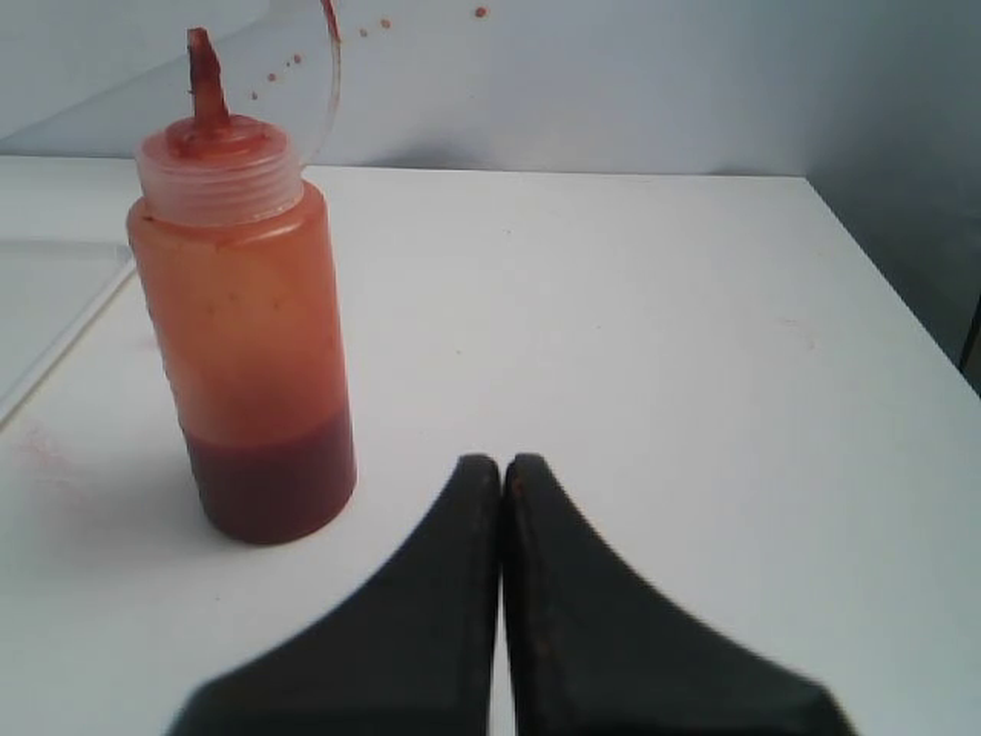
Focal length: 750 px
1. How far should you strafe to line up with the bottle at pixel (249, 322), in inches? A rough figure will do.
3 left
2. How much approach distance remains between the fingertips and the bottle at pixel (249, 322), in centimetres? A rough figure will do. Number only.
16
